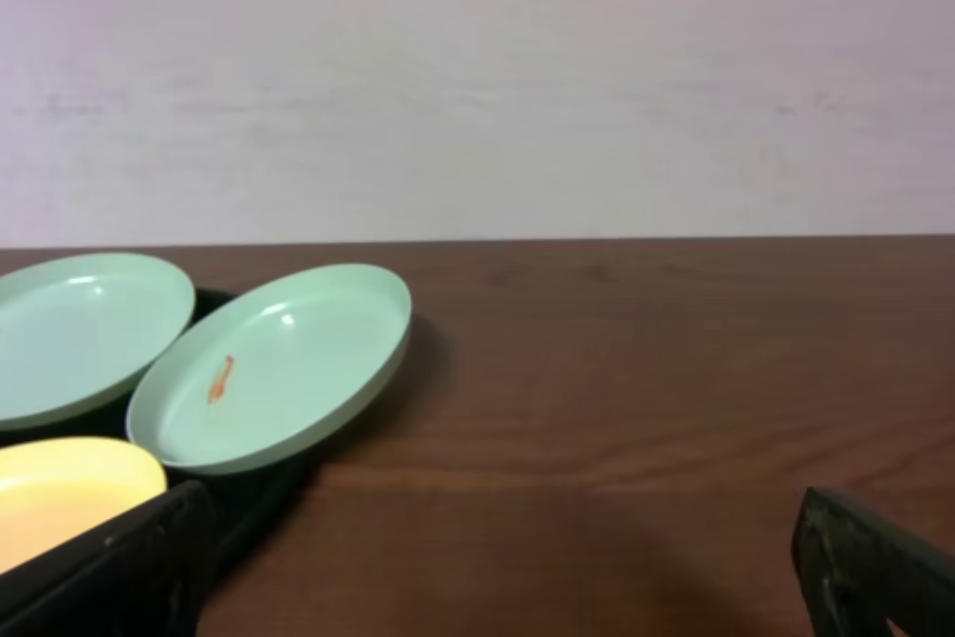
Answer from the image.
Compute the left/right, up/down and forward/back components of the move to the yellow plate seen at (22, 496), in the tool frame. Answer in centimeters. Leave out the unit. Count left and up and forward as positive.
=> [25.4, -14.1, 16.9]
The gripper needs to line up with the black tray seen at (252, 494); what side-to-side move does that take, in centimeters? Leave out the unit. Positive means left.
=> 12.8
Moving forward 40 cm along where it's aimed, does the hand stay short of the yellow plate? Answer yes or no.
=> no
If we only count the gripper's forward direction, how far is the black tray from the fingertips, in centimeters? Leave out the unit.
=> 16.6
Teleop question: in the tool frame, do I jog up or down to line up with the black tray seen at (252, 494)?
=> down
